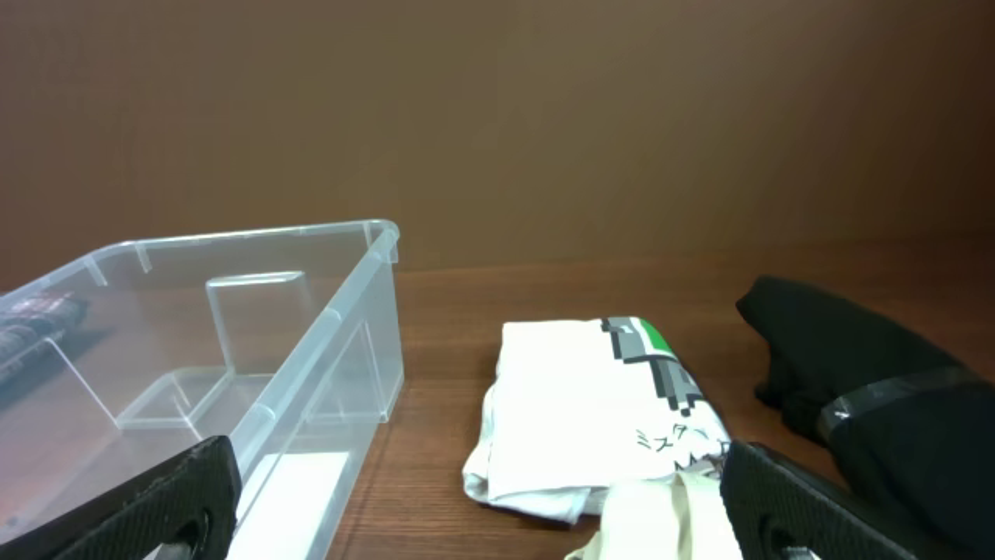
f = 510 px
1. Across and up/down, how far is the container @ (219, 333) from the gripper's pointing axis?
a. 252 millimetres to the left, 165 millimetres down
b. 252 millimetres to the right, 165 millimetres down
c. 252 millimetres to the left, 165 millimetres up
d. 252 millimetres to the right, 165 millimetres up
a
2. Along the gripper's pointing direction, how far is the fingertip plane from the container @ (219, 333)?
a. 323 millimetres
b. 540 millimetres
a
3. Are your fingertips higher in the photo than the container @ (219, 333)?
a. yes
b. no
b
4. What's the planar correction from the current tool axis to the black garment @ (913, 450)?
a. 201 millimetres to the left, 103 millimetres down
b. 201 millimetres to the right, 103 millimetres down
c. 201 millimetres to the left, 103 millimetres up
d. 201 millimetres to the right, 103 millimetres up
b
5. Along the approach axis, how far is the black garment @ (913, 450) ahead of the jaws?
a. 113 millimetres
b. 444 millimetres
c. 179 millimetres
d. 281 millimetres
a
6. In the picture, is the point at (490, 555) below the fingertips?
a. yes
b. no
a
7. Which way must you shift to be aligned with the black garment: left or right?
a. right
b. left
a
